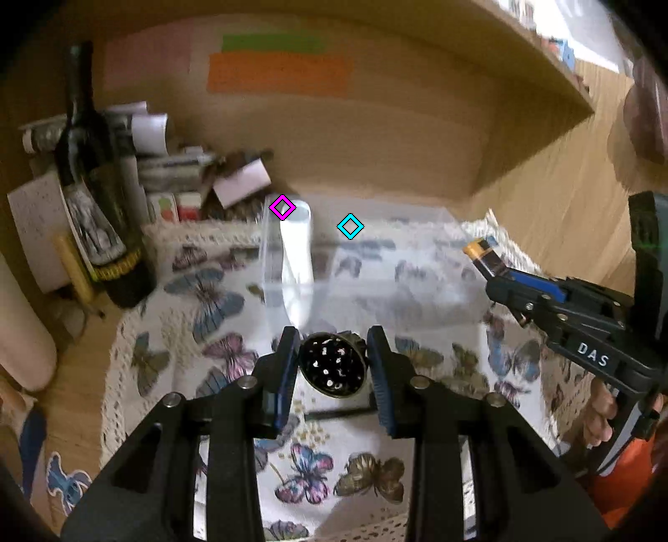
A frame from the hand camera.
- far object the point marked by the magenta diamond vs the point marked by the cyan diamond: the point marked by the cyan diamond
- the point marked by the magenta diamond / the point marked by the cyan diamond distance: 12.7cm
